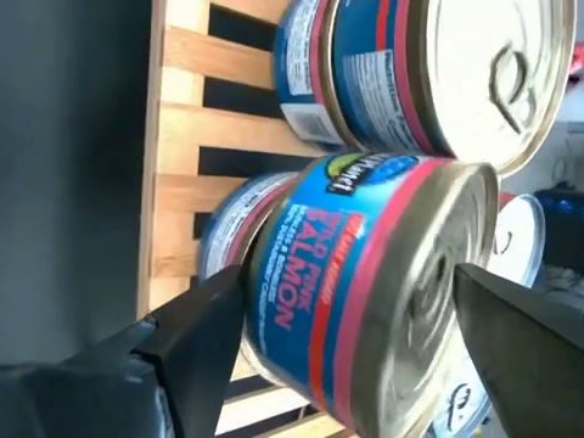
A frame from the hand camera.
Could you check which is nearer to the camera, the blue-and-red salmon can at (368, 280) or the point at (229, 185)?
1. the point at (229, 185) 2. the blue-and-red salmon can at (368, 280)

2

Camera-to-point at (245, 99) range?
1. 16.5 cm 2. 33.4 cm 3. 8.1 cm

1

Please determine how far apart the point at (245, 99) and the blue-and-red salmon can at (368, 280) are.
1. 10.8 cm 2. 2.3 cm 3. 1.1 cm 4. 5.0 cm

1

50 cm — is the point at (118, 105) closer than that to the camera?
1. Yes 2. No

1

